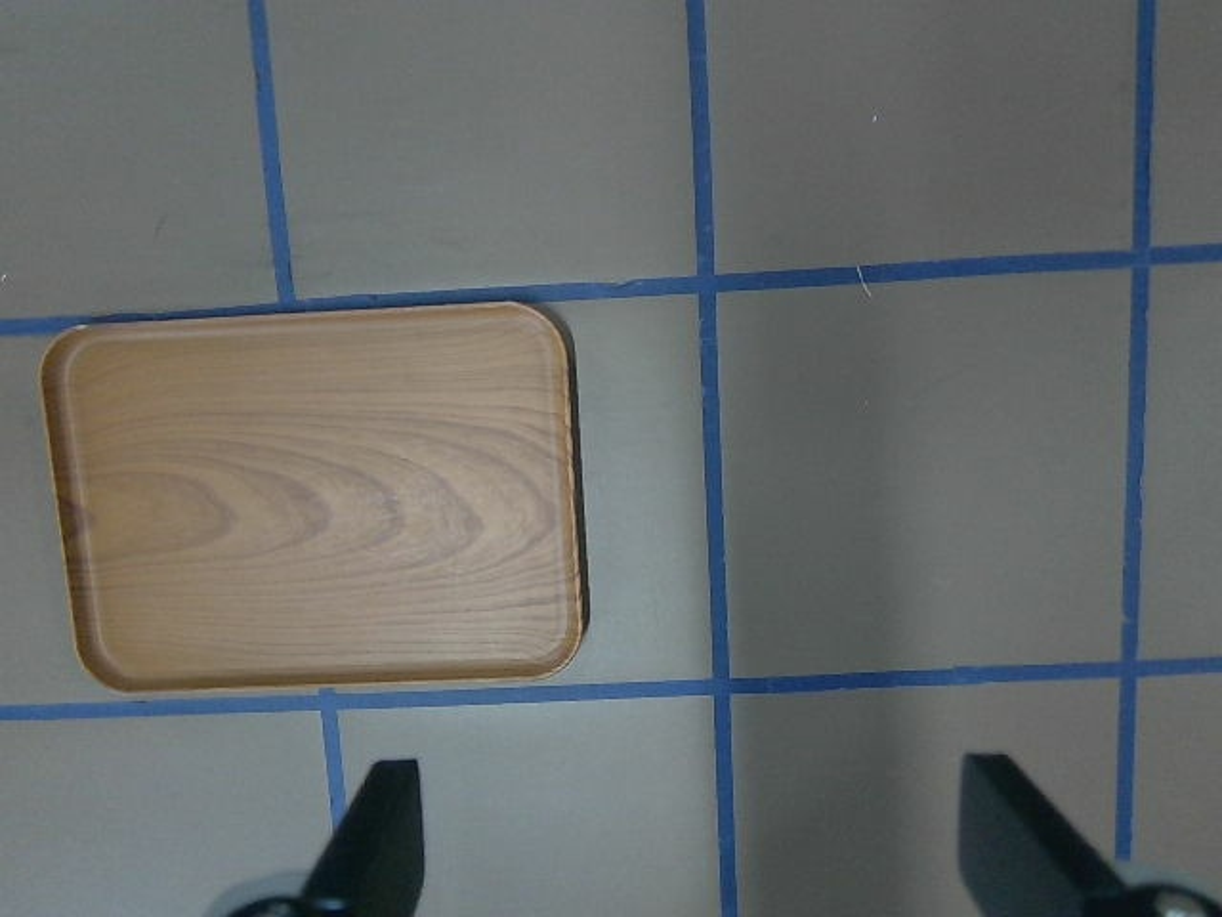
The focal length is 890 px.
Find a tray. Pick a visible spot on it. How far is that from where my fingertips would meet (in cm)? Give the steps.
Where the fingertips would meet: at (684, 779), depth: about 16.0 cm
Tray: at (325, 497), depth: about 53.0 cm
Forward = object depth - fingertip depth = 53.0 - 16.0 = 37.0 cm
Right of the fingertips: about -18.6 cm
Down from the fingertips: about -3.6 cm
Total distance = sqrt(forward^2 + right^2 + down^2) = sqrt(37.0^2 + (-18.6)^2 + (-3.6)^2) = 41.6 cm
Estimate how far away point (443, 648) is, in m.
0.54
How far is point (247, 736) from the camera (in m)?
0.55
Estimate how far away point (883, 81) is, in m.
0.49
